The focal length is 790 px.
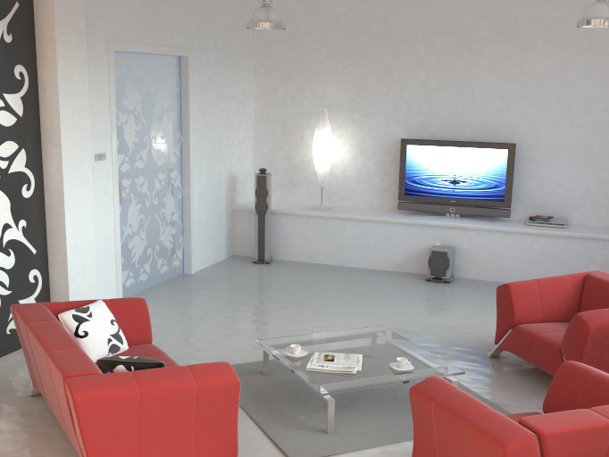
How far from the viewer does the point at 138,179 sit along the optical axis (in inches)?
325

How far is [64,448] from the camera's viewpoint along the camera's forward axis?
15.7 ft

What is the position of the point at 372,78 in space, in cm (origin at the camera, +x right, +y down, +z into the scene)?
(85, -185, 995)

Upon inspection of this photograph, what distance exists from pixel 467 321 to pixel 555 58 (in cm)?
349

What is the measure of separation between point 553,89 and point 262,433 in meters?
5.98

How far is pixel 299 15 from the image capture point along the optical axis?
10152 millimetres

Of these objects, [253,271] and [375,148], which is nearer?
[253,271]

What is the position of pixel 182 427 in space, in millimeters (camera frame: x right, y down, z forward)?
(-658, 1076, 4217)

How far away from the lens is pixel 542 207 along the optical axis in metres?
9.47

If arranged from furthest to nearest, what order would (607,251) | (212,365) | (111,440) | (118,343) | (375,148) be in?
(375,148) → (607,251) → (118,343) → (212,365) → (111,440)

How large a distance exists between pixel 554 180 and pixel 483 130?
1018 millimetres

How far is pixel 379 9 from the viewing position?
32.1ft

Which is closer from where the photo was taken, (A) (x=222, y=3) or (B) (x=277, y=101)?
(A) (x=222, y=3)

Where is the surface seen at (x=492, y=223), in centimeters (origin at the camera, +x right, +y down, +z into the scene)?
(219, -5, 927)

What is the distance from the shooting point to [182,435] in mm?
4231

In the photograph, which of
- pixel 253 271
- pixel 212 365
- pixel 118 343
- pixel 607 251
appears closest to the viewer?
pixel 212 365

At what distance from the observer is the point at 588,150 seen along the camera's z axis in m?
9.18

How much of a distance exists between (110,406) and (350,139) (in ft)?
22.1

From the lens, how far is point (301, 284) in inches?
350

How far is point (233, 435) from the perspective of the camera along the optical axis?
4.39 metres

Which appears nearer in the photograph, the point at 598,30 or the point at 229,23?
the point at 598,30

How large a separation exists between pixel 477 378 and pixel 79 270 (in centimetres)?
351

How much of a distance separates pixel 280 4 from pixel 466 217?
3581 mm
